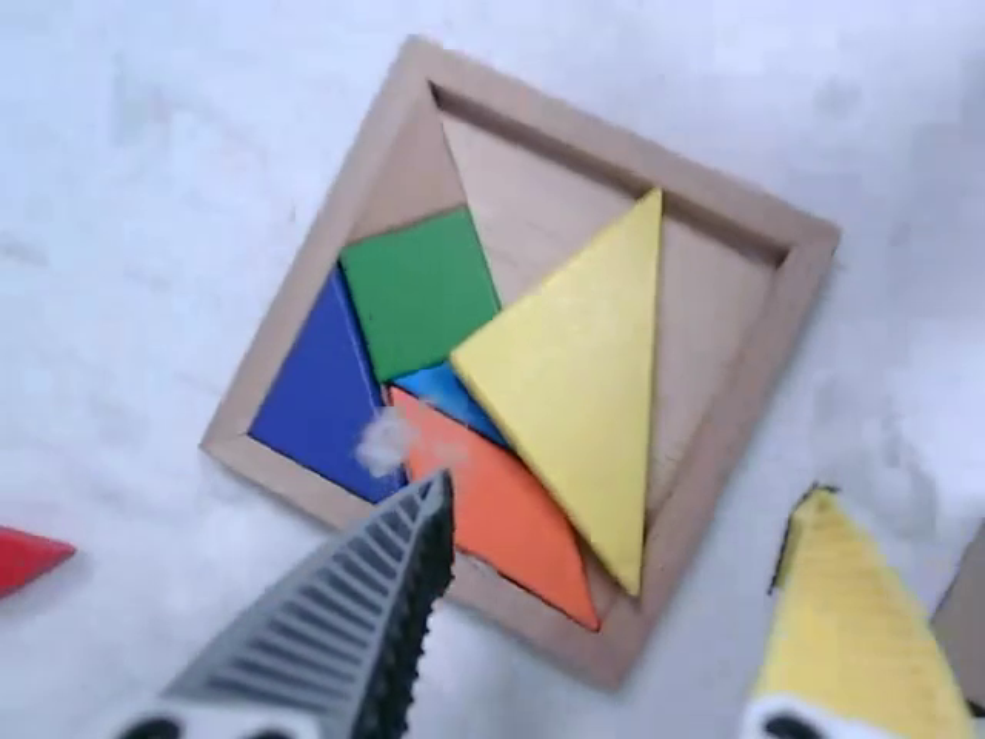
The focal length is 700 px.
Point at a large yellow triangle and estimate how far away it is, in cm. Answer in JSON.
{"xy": [576, 387], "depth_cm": 16.0}
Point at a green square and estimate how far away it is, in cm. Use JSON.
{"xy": [420, 290], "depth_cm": 16.5}
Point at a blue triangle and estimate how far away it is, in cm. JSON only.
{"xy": [317, 393], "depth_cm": 16.7}
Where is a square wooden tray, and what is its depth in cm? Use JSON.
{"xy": [799, 293], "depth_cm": 15.9}
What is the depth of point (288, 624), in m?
0.091
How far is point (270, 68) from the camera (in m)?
0.166
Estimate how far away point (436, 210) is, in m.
0.165
